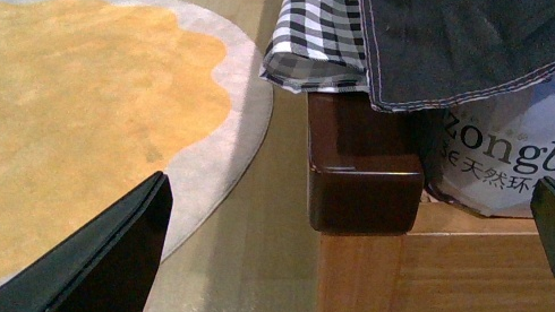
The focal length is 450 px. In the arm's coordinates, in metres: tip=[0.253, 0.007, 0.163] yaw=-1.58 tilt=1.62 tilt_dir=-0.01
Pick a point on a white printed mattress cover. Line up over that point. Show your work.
White printed mattress cover: pixel (536, 155)
Spot straight below the gripper: below the picture
Gap right in the picture ≈ 0.088 m
Gap up in the picture ≈ 0.076 m
Picture right, in the arm's axes = (cos(yaw), sin(yaw)) = (cos(-1.58), sin(-1.58)) = (-0.009, -1.000)
Picture up, in the arm's axes = (-sin(yaw), cos(yaw)) = (1.000, -0.009)
Move = gap right * picture right + gap up * picture up = 0.088 * (-0.009, -1.000) + 0.076 * (1.000, -0.009) = (0.075, -0.089) m
Goal = tip + move = (0.253, 0.007) + (0.075, -0.089) = (0.328, -0.082) m
Distance to move = sqrt(0.075^2 + (-0.089)^2) = 0.116 m
Lined up before the move (within 0.02 m)? 0.116 >= 0.02, so no
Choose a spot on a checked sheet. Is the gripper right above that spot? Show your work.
Checked sheet: pixel (315, 35)
Spot straight below the gripper: below the picture
Gap right in the picture ≈ -0.004 m
Gap up in the picture ≈ 0.169 m
Picture right, in the arm's axes = (cos(yaw), sin(yaw)) = (cos(-1.58), sin(-1.58)) = (-0.009, -1.000)
Picture up, in the arm's axes = (-sin(yaw), cos(yaw)) = (1.000, -0.009)
Move = gap right * picture right + gap up * picture up = -0.004 * (-0.009, -1.000) + 0.169 * (1.000, -0.009) = (0.169, 0.002) m
Goal = tip + move = (0.253, 0.007) + (0.169, 0.002) = (0.422, 0.009) m
Distance to move = sqrt(0.169^2 + 0.002^2) = 0.169 m
Lined up (within 0.02 m)? 0.169 >= 0.02, so no
